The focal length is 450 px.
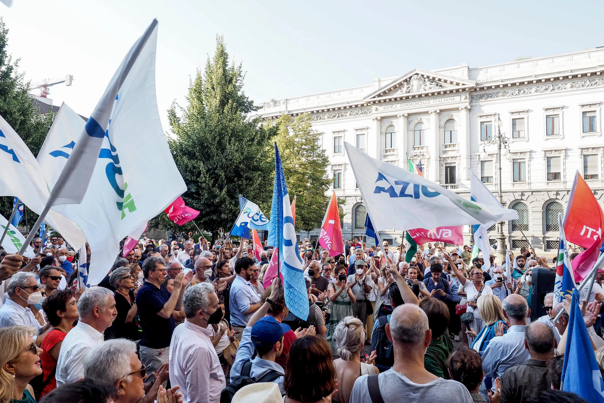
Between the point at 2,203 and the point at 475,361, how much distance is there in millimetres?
21058

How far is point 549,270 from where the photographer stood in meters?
7.44

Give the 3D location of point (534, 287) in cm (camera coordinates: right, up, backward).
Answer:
(389, -144, -748)

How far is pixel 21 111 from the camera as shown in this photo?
19.4 meters

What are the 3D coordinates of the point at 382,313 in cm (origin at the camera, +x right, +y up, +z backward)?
(118, -163, -653)

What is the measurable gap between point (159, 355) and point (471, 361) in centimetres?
306

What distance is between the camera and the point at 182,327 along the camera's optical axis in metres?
3.58

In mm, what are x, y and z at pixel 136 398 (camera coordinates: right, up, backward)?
(-939, -1116, -2533)

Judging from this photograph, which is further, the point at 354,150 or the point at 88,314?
the point at 354,150

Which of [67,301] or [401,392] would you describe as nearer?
[401,392]

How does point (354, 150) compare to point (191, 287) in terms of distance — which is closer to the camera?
point (191, 287)

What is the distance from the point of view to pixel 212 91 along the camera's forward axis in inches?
1000

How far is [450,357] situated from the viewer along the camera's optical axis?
3209 mm

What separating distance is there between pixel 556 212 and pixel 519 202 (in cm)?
290

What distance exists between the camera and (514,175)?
39000mm

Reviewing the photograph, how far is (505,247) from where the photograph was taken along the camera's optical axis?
2425cm

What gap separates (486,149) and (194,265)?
3705 centimetres

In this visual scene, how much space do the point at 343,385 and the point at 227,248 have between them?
10.2 m

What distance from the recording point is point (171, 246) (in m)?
15.4

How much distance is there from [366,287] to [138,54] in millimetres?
6362

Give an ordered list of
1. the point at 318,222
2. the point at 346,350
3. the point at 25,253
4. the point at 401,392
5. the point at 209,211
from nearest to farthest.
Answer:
the point at 401,392, the point at 346,350, the point at 25,253, the point at 209,211, the point at 318,222

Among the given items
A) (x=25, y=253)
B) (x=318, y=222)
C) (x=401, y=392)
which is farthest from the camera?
(x=318, y=222)

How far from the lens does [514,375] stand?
3.36 metres
